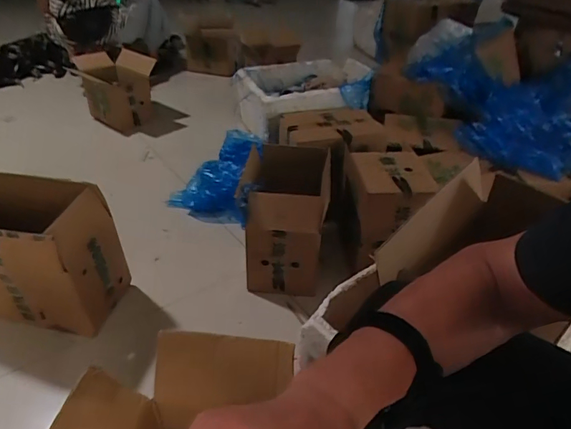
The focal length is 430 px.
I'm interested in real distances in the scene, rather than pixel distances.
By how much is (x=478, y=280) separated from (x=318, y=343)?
18.44 inches

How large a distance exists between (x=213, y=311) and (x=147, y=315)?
0.166 m

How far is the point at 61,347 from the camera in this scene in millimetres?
1006

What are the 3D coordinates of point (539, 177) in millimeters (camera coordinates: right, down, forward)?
(786, -115, 1375)

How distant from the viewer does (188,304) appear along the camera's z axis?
1110 millimetres

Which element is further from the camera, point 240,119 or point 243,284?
point 240,119

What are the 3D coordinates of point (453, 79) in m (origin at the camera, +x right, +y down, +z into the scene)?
(0.727, -0.585, 1.901)

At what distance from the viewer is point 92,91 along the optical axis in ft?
5.826

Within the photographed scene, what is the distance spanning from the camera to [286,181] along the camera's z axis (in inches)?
51.28

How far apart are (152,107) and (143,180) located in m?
0.483

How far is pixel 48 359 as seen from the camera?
989mm

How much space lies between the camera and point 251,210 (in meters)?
1.036

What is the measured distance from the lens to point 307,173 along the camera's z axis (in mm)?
1306

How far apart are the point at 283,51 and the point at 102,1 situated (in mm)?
914

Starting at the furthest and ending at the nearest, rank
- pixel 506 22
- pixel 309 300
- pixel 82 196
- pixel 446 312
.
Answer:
pixel 506 22, pixel 309 300, pixel 82 196, pixel 446 312

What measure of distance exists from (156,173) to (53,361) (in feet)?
2.667

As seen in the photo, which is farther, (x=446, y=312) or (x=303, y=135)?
(x=303, y=135)

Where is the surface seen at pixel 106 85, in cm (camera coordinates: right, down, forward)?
(-72.4, -52.2, 171.6)

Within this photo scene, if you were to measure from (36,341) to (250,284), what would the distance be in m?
0.533

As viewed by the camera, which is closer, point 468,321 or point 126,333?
point 468,321

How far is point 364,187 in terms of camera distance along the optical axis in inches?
51.01

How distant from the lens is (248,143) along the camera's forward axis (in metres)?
1.743

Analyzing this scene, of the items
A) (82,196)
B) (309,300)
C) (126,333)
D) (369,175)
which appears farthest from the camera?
(369,175)
